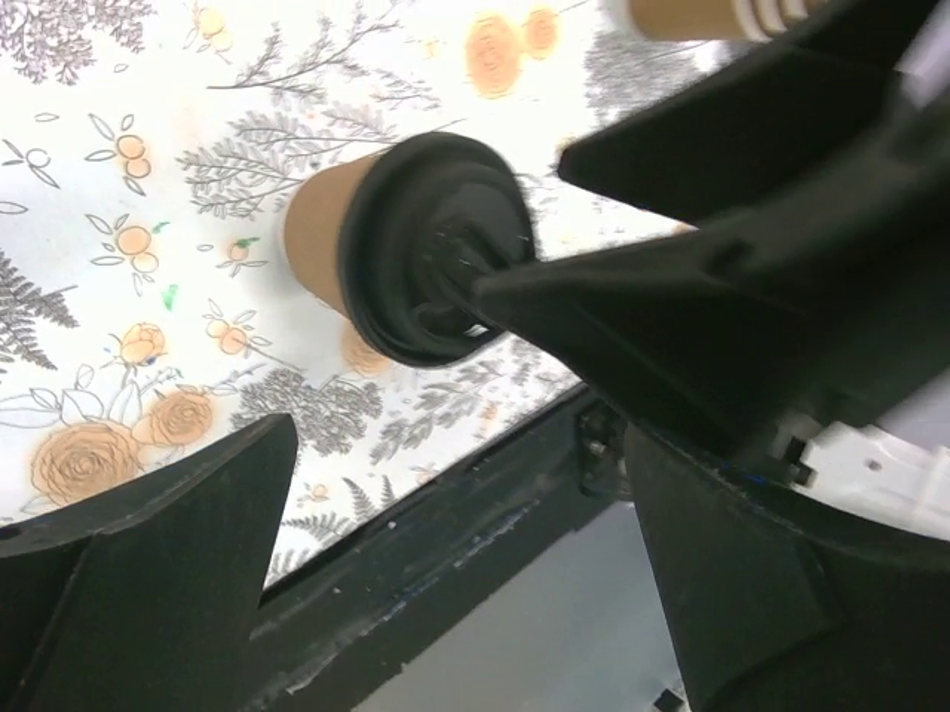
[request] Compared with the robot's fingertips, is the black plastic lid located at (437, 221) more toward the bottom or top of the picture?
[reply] The black plastic lid located at (437, 221) is closer to the top edge than the robot's fingertips.
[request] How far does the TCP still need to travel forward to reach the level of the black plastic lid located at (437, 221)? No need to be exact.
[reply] About 9 centimetres, forward only.
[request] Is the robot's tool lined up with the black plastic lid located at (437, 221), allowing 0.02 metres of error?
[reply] Yep.
